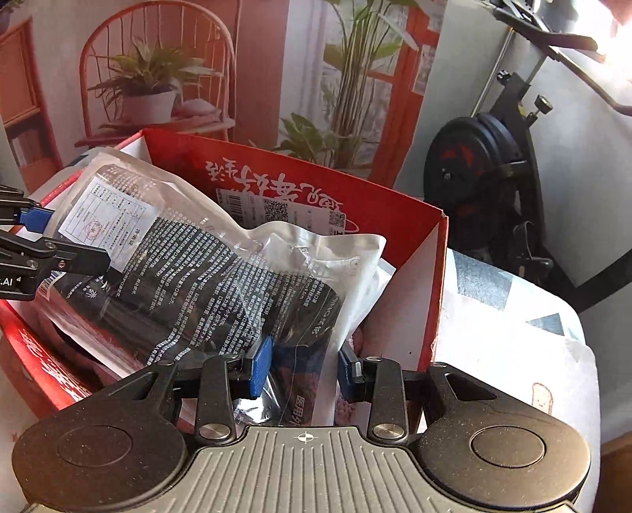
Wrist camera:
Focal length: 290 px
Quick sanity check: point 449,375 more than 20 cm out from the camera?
no
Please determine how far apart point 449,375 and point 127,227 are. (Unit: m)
0.199 m
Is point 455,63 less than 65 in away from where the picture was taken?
yes
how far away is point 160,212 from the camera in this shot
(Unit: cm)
18.1 cm
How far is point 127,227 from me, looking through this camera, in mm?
172 mm
